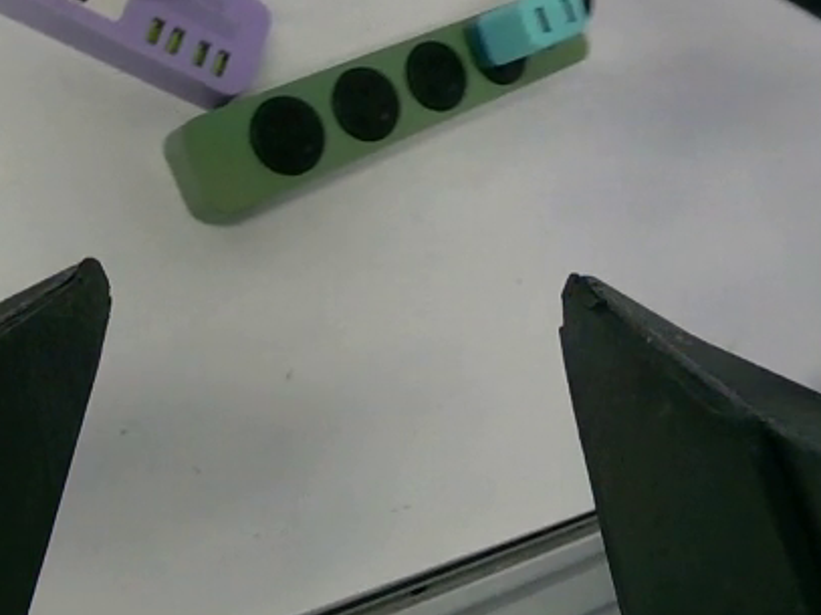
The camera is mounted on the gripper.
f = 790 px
Operator: left or right: which way does the teal plug go to reach the green power strip?
Robot: left
Operator: Vertically in the image, from the teal plug to the green power strip: up or down?
Robot: down
Operator: Does the width of the teal plug fall short of 4 cm? Answer yes or no.
Robot: yes
